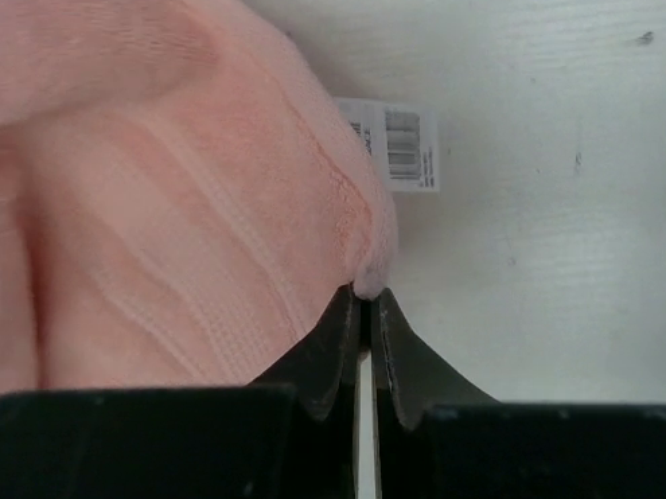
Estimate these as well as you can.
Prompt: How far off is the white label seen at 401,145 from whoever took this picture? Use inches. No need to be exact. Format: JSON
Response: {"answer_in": 7}

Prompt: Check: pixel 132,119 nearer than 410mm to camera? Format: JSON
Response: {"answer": true}

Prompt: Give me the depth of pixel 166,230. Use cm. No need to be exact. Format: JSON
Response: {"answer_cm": 20}

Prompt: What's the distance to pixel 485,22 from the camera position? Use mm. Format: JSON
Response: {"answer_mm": 163}

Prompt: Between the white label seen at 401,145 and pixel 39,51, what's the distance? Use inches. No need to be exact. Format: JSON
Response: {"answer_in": 5}

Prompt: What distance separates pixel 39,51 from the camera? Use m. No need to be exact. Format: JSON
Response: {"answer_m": 0.17}

